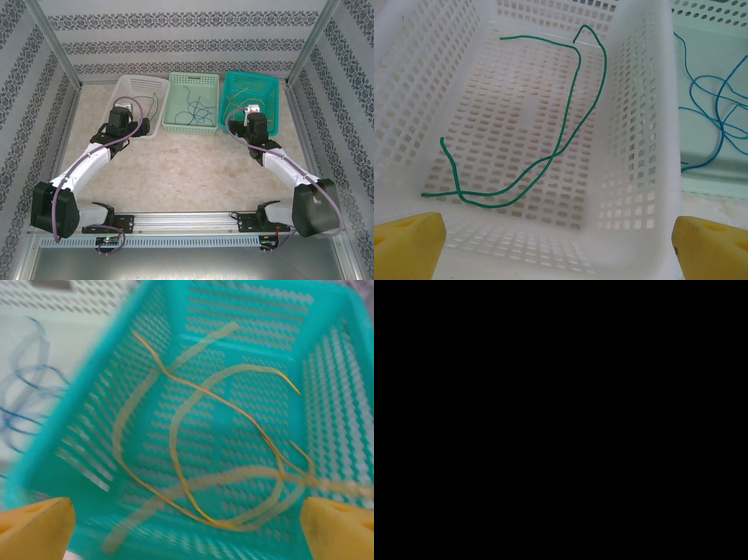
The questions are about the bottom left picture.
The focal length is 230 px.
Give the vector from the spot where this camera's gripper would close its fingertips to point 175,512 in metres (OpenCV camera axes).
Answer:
(-0.012, 0.053, 0.133)

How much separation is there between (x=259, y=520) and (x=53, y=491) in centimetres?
18.4

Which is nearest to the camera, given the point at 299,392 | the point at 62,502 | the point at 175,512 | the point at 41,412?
the point at 62,502

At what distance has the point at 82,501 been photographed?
0.656ft

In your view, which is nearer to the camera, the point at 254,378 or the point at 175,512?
the point at 175,512

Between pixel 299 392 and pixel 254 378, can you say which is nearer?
pixel 299 392

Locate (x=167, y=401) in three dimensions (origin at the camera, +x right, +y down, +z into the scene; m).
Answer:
(-0.026, -0.028, 0.299)

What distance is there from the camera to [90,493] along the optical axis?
8.25 inches

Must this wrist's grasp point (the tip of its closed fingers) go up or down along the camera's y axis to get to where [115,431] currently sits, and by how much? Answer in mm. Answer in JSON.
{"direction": "up", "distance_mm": 25}

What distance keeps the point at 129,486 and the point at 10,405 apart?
0.627 ft

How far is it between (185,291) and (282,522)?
309 millimetres

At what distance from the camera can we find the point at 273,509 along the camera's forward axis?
22.8 centimetres

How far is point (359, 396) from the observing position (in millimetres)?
203

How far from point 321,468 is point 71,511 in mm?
216

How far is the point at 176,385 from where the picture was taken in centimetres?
31.4

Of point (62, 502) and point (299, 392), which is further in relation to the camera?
point (299, 392)

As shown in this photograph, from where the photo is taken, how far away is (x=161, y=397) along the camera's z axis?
302mm

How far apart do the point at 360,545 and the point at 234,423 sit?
22.6cm

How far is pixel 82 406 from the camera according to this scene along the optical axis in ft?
0.614

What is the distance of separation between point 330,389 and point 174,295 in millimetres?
236

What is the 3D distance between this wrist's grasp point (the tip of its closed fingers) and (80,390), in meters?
0.138

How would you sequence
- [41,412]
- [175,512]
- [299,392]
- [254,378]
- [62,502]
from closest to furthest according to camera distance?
1. [62,502]
2. [175,512]
3. [41,412]
4. [299,392]
5. [254,378]

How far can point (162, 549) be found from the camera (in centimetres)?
13.4

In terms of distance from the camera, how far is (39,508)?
0.266 ft

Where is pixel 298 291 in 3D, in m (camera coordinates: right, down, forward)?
(0.142, -0.167, 0.290)

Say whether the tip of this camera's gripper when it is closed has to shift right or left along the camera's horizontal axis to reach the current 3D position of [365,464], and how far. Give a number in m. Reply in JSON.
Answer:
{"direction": "right", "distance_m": 0.136}

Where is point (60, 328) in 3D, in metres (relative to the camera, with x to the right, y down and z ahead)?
(-0.205, -0.152, 0.369)
